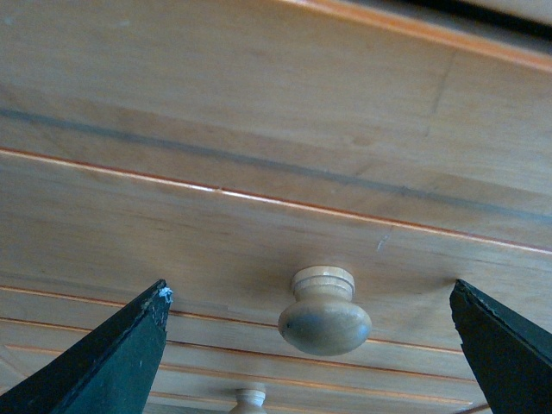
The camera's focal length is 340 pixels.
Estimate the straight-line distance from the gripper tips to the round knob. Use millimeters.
about 15 millimeters
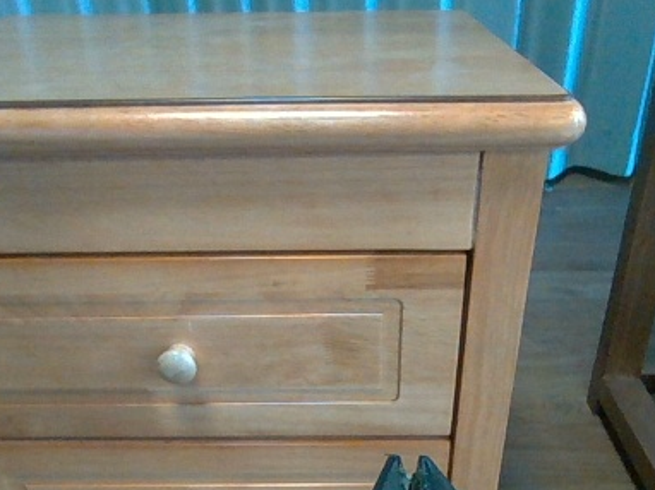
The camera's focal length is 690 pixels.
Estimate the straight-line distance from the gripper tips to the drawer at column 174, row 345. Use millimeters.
about 364 millimeters
